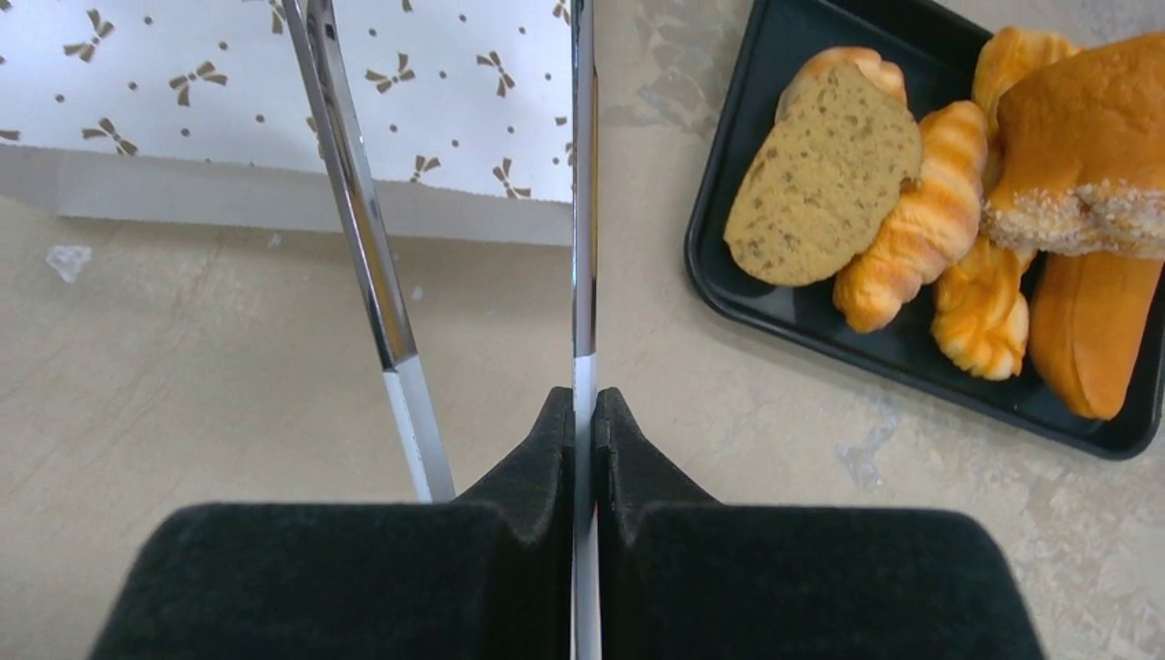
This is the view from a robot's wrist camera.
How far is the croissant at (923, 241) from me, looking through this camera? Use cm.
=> 31.2 cm
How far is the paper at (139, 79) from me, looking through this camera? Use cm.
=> 19.5 cm
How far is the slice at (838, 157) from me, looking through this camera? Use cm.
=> 30.5 cm
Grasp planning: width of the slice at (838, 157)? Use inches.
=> 2.9 in
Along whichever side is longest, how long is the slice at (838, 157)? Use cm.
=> 11.0 cm
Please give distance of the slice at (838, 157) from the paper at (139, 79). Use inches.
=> 11.8 in
